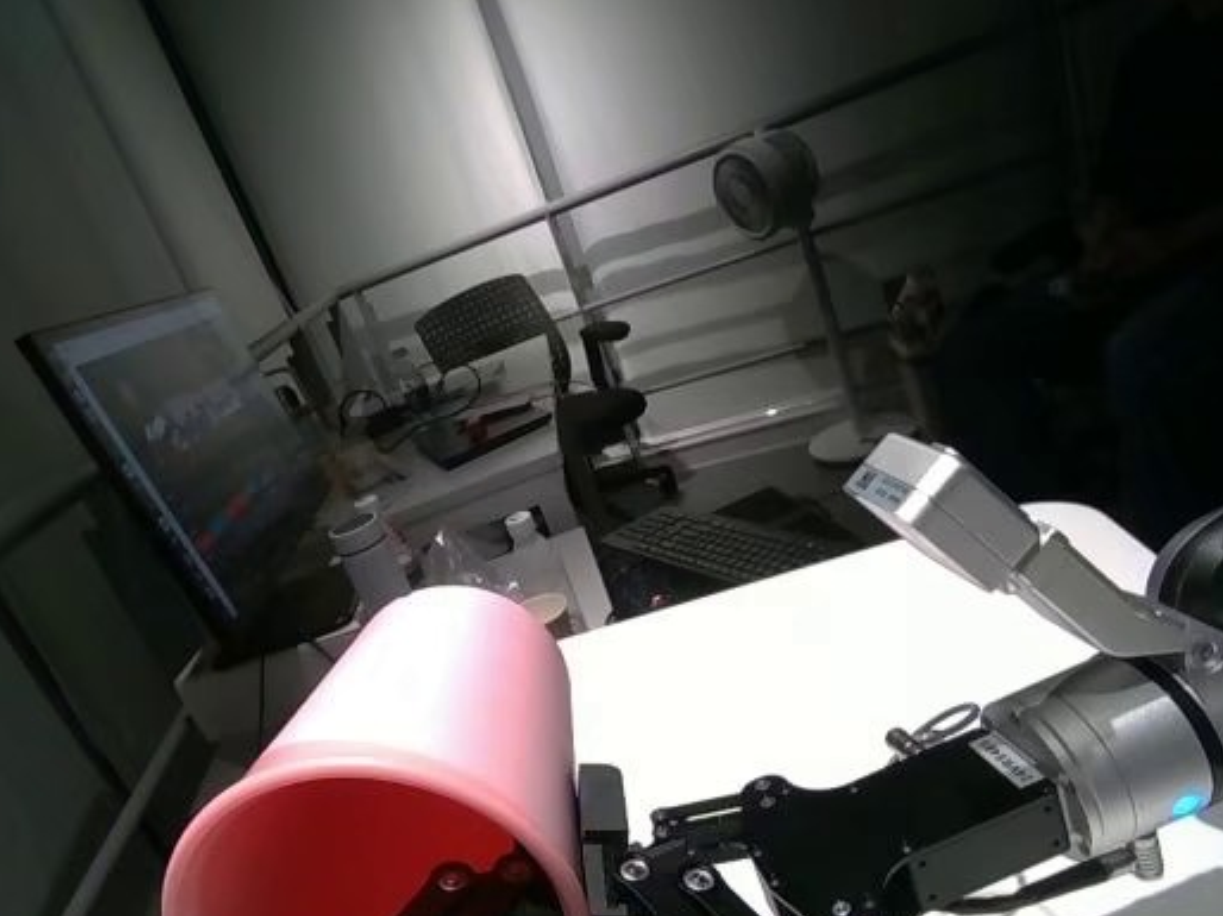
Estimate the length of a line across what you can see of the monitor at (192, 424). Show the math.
Actual size ≈ 46.5 cm
Endpoints: (118, 316), (329, 624)
Size in the image = sqrt((329 - 118)^2 + (624 - 316)^2) = 373 px
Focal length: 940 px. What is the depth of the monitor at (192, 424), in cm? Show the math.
Depth = focal length * actual size / size in the image = 940 * 46.5 / 373 = 117.2 cm
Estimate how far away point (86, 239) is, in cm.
195.7
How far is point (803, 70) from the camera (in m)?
2.831
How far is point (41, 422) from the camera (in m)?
1.529
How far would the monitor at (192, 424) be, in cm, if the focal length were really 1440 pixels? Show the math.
Depth = focal length * actual size / size in the image = 1440 * 46.5 / 373 = 179.5 cm
